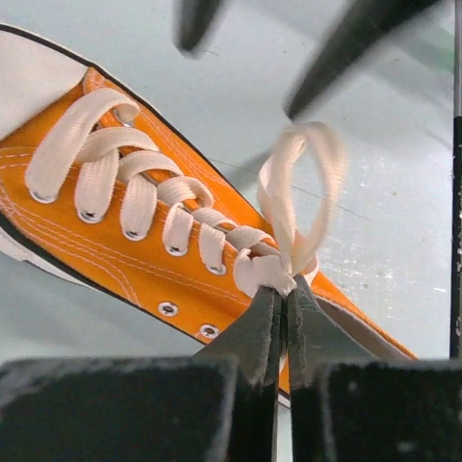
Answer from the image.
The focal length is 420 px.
Input: If a tag for the gripper must sit beside it facing the shoe, should it go on the gripper's right or left side?
Output: left
Input: If we cropped this photo down to only its left half, would the shoe still be in it?
Output: yes
